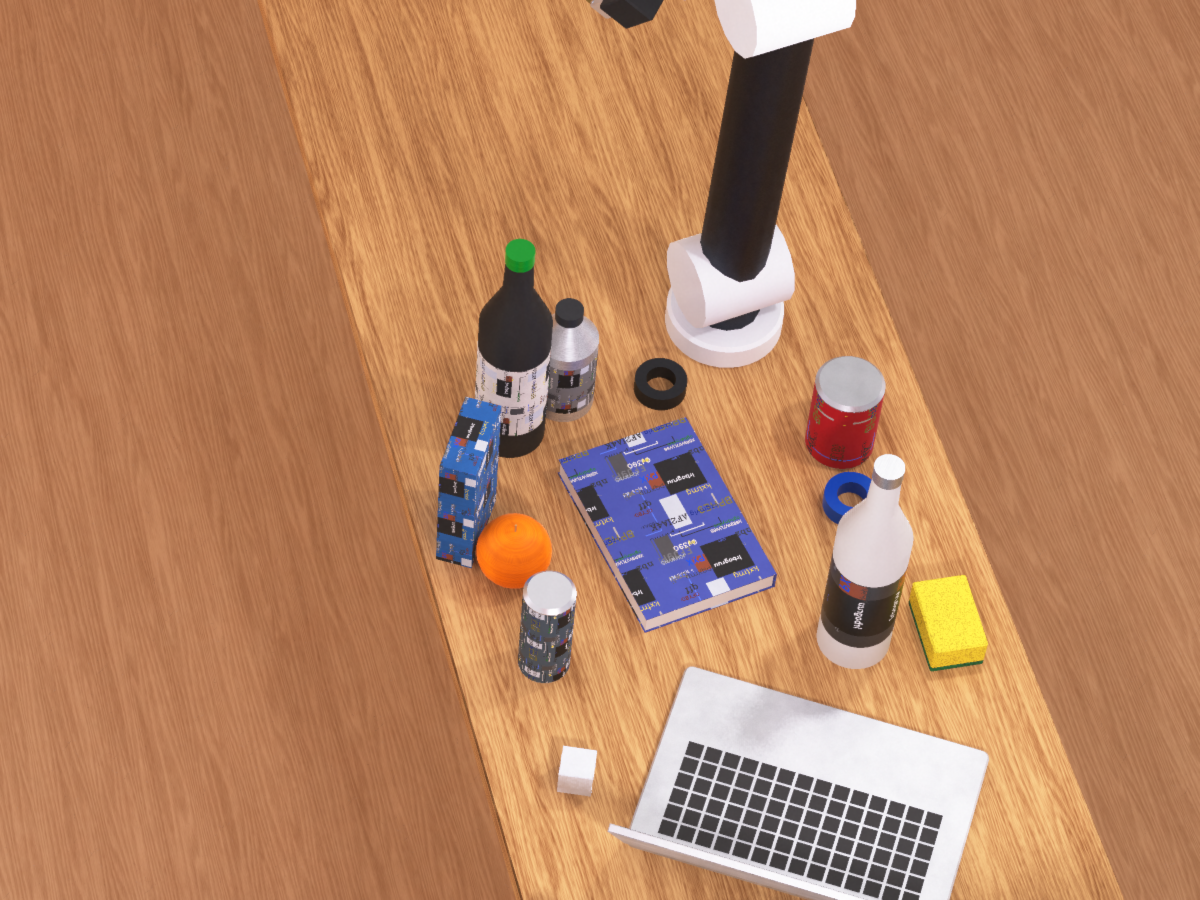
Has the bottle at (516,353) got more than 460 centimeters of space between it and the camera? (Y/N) N
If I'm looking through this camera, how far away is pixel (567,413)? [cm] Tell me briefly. Pixel (567,413) sits about 376 centimeters away.
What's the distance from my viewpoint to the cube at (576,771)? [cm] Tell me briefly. Estimated at 348 centimeters.
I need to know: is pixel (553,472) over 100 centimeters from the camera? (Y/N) Y
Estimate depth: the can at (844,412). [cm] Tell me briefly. That's 368 centimeters.
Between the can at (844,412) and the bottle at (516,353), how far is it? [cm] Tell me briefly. 35 centimeters
